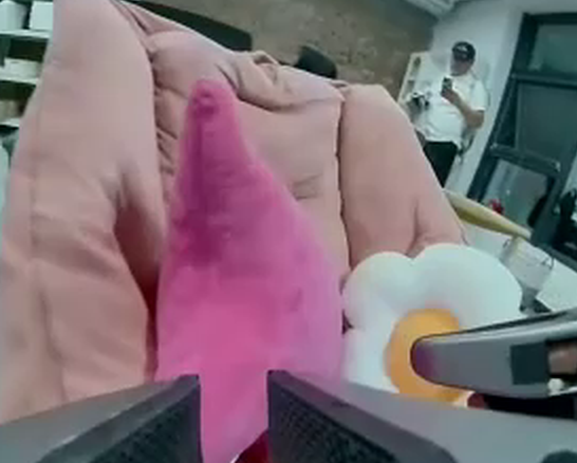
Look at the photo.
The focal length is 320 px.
How far off is the pink pillow at x=235, y=258 from whoever took this picture? In cm, please. Just the number. 20.1
how far is it the spot at x=423, y=371 to the pink pillow at x=235, y=258
In cm, please. Just the number. 12.4
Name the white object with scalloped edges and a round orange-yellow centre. A flower-shaped cushion
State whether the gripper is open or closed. The gripper is open.
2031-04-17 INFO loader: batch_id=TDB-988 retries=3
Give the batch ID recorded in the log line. TDB-988
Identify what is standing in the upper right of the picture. It is a person in a white shirt and dark cap.
